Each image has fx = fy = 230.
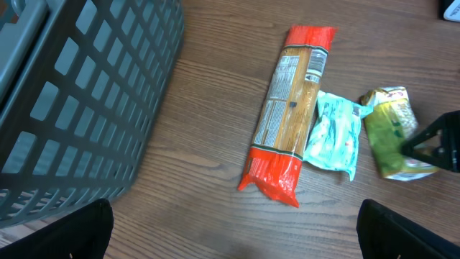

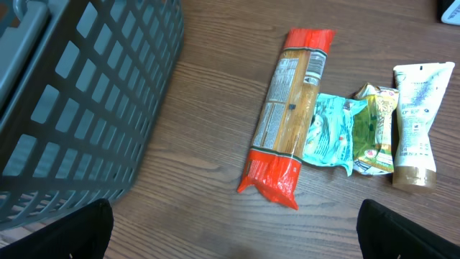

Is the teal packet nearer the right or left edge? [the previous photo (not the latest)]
right
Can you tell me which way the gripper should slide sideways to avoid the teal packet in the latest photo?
left
